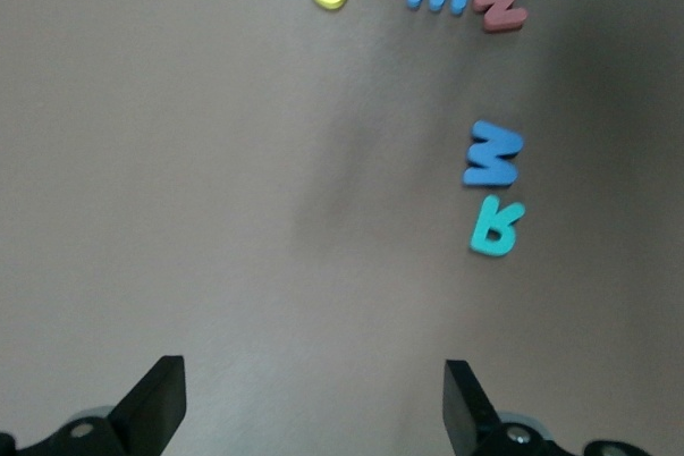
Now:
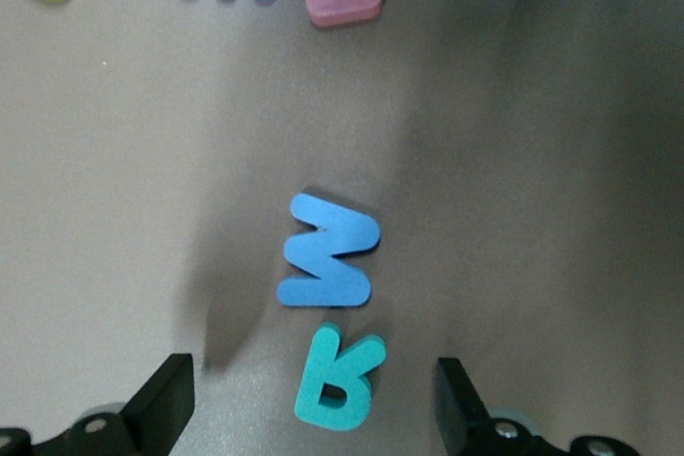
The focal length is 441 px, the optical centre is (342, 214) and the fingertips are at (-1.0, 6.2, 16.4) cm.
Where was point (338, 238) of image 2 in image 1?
[499, 146]
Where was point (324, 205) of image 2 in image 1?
[492, 127]
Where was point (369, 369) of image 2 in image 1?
[514, 220]
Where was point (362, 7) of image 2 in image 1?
[516, 20]
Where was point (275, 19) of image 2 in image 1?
[461, 26]
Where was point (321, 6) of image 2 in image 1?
[493, 19]
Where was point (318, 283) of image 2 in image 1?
[486, 171]
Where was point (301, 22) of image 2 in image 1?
[476, 28]
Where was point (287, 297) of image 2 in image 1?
[469, 180]
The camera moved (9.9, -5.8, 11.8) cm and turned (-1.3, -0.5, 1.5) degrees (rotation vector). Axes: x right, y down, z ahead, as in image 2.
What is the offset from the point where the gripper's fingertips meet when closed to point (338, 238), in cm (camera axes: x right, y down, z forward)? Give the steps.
Same point in image 1: (499, 146)
Lens distortion: small
With the camera's turn undone = (499, 146) rotated by (1.3, 0.5, -1.5) degrees = (502, 131)
Disparity in x = 502 − 338 = 164 px
Pixels from centre = 502 − 342 = 160 px
Depth = (focal length × move right − pixels from centre × move ahead) / disparity = (441 × 9.9 − 160 × 11.8) / 164 = (4365.9 − 1888) / 164 = 2477.9 / 164 = 15.1 cm
Right of the camera = (x − centre x) × depth / focal length = (338 − 342) × 15.1 / 441 = -0.1 cm
Down from the camera = (y − centre y) × depth / focal length = (238 − 214) × 15.1 / 441 = 0.8 cm
From the fingertips = (right, down, depth) − fingertips = (-0.1, 0.8, 15.1) − (-1.0, 6.2, 16.4) = (0.9, -5.4, -1.3) cm
Between the fingers? no
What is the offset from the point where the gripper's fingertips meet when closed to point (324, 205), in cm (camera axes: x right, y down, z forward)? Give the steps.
Same point in image 1: (492, 127)
Lens distortion: small
With the camera's turn undone = (492, 127) rotated by (1.3, 0.5, -1.5) degrees = (495, 112)
Disparity in x = 495 − 324 = 171 px
Pixels from centre = 495 − 342 = 153 px
Depth = (focal length × move right − pixels from centre × move ahead) / disparity = (441 × 9.9 − 153 × 11.8) / 171 = (4365.9 − 1805.4) / 171 = 2560.5 / 171 = 15.0 cm
Right of the camera = (x − centre x) × depth / focal length = (324 − 342) × 15.0 / 441 = -0.6 cm
Down from the camera = (y − centre y) × depth / focal length = (205 − 214) × 15.0 / 441 = -0.3 cm
From the fingertips = (right, down, depth) − fingertips = (-0.6, -0.3, 15.0) − (-1.0, 6.2, 16.4) = (0.4, -6.5, -1.4) cm
Between the fingers? no
